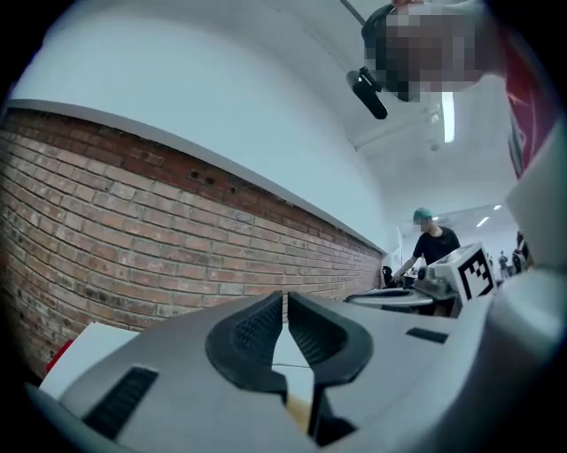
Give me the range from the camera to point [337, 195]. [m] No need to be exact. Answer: I'd estimate 1.07 m.
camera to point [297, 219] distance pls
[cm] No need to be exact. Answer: Point [297, 219] sits about 91 cm away.
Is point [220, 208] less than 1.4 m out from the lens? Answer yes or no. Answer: yes
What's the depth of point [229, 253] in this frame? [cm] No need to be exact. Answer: 59 cm, roughly.
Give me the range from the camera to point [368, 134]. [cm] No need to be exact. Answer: Maybe 151 cm.
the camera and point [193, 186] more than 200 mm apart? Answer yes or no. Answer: yes
